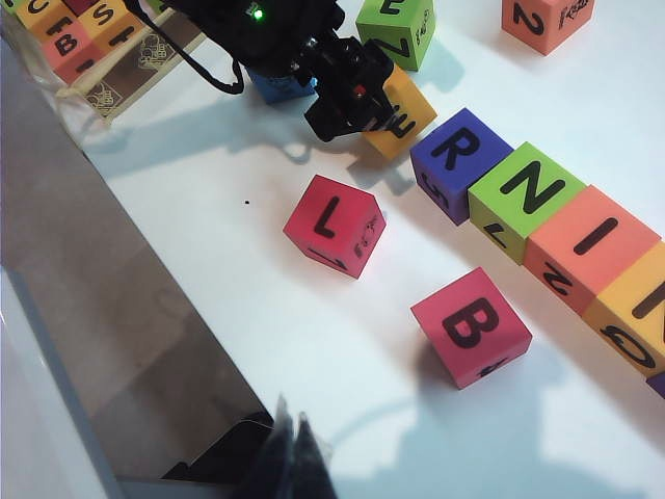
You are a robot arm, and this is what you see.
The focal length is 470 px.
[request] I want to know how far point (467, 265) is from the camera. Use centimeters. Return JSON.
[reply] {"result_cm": 34.5}
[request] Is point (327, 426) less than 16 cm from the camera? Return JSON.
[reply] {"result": false}
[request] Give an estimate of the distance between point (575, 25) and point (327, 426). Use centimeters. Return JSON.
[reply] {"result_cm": 36.9}
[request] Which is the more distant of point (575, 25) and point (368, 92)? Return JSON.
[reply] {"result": "point (575, 25)"}
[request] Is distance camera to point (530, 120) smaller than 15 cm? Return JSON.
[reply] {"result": false}
